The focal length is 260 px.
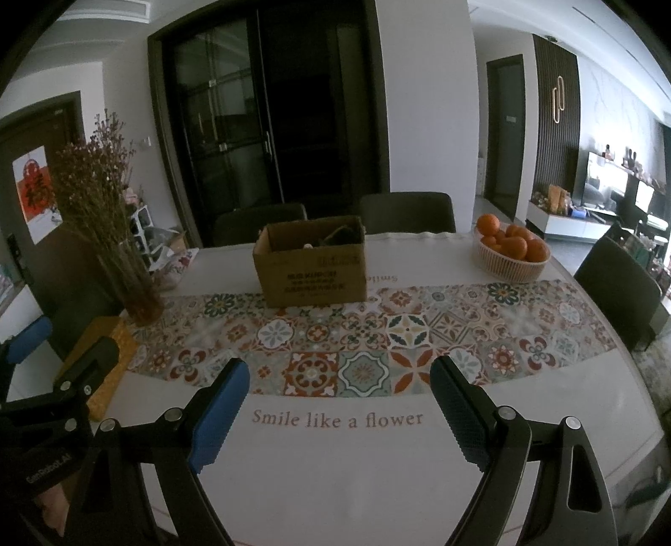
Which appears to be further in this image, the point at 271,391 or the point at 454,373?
the point at 271,391

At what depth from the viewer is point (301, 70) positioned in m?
1.30

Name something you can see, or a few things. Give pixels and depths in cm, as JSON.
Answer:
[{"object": "yellow box", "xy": [124, 355], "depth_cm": 46.7}, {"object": "brown cardboard box", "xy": [311, 266], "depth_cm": 53.9}]

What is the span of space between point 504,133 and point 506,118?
8.88 inches

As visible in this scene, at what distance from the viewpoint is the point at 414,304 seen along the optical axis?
0.57 meters

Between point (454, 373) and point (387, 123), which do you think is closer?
point (454, 373)

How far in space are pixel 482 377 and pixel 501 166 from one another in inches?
132.81

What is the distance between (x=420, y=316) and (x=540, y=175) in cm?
275.2

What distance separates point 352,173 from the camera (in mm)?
1702

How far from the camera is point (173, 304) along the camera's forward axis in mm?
665

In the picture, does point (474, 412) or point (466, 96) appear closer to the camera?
point (474, 412)

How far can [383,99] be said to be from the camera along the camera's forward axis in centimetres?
127.0

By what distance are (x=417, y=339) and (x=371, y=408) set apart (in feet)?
0.57

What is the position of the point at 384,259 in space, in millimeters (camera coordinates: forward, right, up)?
(742, 142, 40)

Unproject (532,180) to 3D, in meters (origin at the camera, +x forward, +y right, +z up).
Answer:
(2.105, 2.117, 1.048)

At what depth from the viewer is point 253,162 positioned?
1.65 metres

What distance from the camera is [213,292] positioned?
0.69 metres

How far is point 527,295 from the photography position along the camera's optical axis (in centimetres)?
54.3
